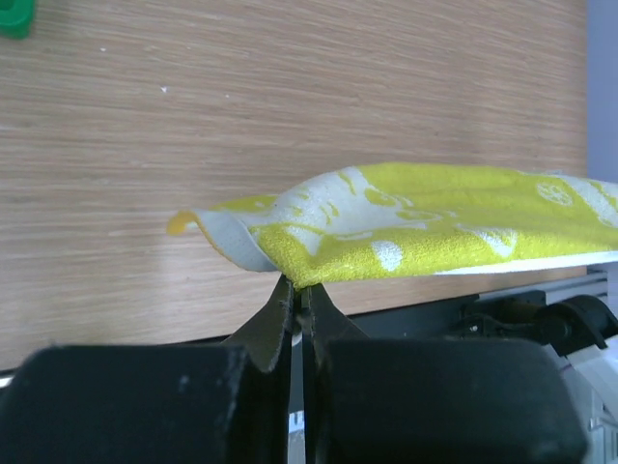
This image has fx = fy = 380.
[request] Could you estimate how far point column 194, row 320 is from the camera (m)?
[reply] 0.411 m
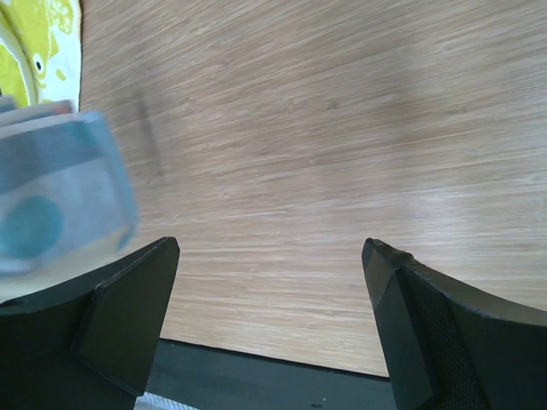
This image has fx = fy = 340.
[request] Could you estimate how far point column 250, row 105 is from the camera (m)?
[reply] 0.283 m
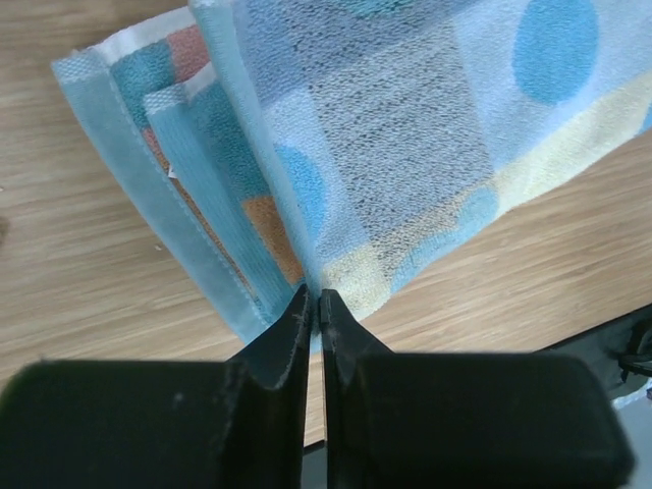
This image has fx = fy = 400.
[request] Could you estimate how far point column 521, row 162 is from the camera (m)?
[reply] 0.174 m
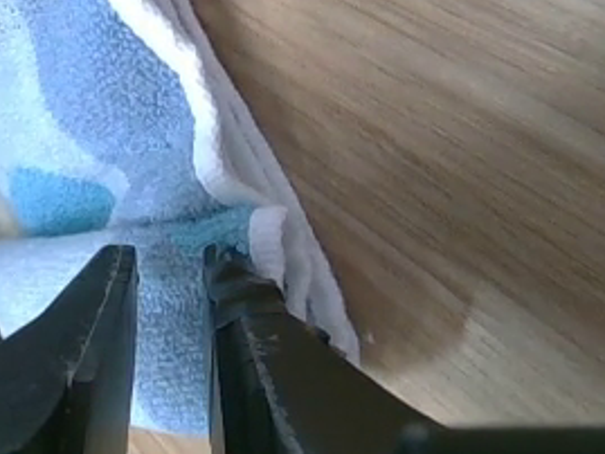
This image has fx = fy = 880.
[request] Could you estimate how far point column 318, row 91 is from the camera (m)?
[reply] 0.139 m
